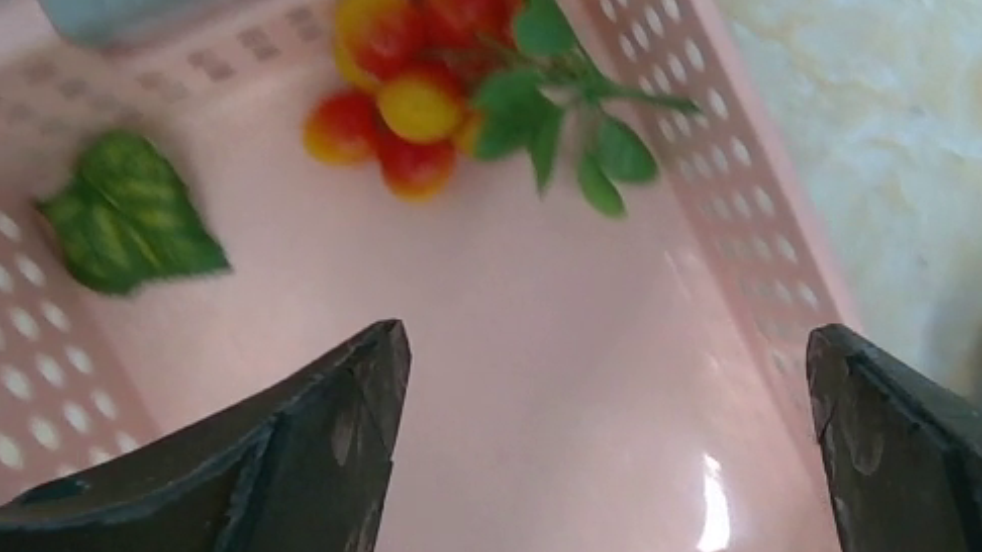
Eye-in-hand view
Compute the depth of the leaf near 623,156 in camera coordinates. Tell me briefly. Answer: The depth of the leaf near 623,156 is 10.6 inches.
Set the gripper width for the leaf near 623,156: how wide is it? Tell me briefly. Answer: To grasp the leaf near 623,156, the gripper must open about 0.7 inches.
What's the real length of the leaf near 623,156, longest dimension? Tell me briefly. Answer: In the real world, the longest dimension of the leaf near 623,156 is about 1.0 inches.
